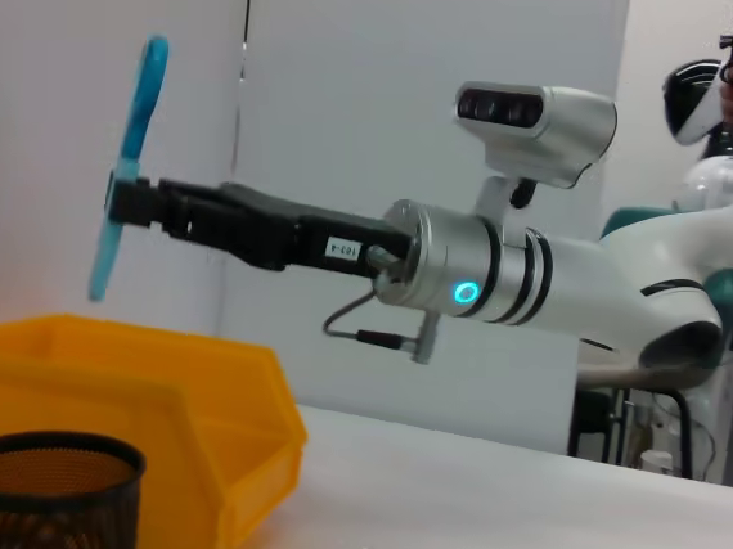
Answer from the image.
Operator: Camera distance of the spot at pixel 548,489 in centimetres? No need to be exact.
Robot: 70 centimeters
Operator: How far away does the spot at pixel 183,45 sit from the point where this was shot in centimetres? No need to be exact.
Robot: 75 centimeters
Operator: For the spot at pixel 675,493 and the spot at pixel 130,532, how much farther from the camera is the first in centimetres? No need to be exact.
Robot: 38 centimeters
